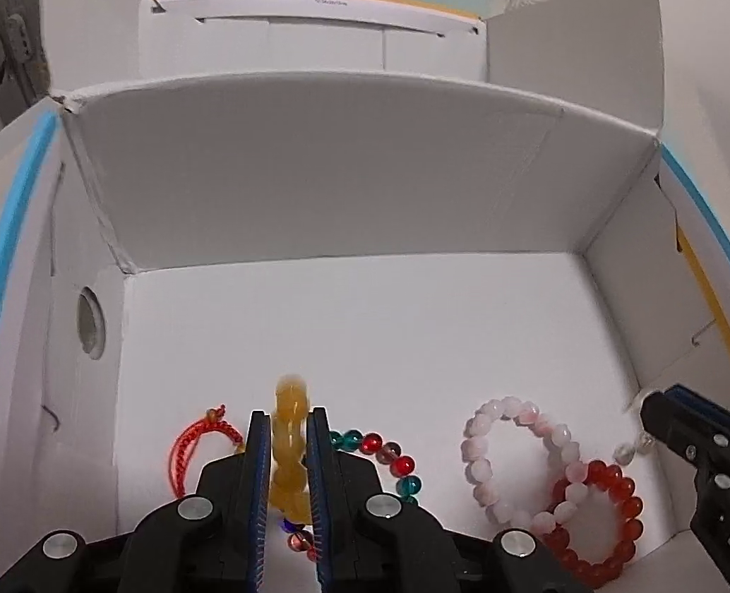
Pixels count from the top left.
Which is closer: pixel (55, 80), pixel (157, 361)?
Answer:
pixel (55, 80)
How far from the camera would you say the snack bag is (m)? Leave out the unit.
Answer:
not in frame
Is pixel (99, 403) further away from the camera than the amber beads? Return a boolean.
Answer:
true
